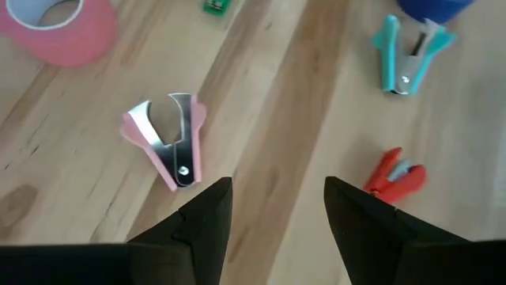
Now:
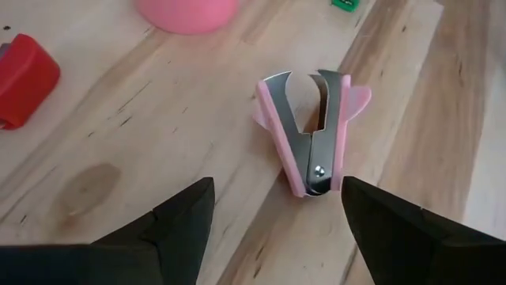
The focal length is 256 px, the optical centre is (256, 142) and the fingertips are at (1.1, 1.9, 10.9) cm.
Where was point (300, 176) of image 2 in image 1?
[169, 175]
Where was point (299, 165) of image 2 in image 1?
[168, 168]
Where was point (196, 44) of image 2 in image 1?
[84, 73]
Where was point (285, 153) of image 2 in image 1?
[155, 161]
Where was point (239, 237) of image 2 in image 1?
[130, 224]
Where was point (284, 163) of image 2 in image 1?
[156, 167]
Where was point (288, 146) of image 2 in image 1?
[156, 156]
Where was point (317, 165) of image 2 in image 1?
[182, 165]
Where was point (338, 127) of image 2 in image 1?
[191, 135]
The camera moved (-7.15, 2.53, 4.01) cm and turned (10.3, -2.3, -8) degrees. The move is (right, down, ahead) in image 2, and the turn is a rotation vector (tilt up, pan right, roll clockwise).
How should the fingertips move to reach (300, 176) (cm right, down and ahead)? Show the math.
Same point in image 1: (169, 175)
Lens distortion: small
Without the rotation = (169, 175) rotated by (-10.3, 2.3, 8) degrees = (170, 210)
Parallax in x = 170 - 300 = -130 px
Pixels from centre = 170 - 256 = -86 px
Depth = (focal length * move right - pixels from centre * move ahead) / parallax = (256 * (-7.15) - (-86) * 4.01) / (-130) = (-1830.4 - (-344.86)) / (-130) = -1485.54 / (-130) = 11.4 cm
Right of the camera = (x - centre x) * depth / focal length = (300 - 256) * 11.4 / 256 = 2.0 cm
Down from the camera = (y - centre y) * depth / focal length = (176 - 142) * 11.4 / 256 = 1.5 cm
Offset = (right, down, depth) - fingertips = (2.0, 1.5, 11.4) - (1.1, 1.9, 10.9) = (0.9, -0.4, 0.5) cm
Would closing now pinch that exact spot? maybe
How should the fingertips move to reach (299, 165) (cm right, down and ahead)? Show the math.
Same point in image 1: (168, 168)
Lens distortion: small
Without the rotation = (168, 168) rotated by (-10.3, 2.3, 8) degrees = (171, 203)
Parallax in x = 171 - 299 = -128 px
Pixels from centre = 171 - 256 = -85 px
Depth = (focal length * move right - pixels from centre * move ahead) / parallax = (256 * (-7.15) - (-85) * 4.01) / (-128) = (-1830.4 - (-340.85)) / (-128) = -1489.55 / (-128) = 11.6 cm
Right of the camera = (x - centre x) * depth / focal length = (299 - 256) * 11.6 / 256 = 1.9 cm
Down from the camera = (y - centre y) * depth / focal length = (165 - 142) * 11.6 / 256 = 1.0 cm
Offset = (right, down, depth) - fingertips = (1.9, 1.0, 11.6) - (1.1, 1.9, 10.9) = (0.8, -0.9, 0.7) cm
Would closing now pinch that exact spot? maybe
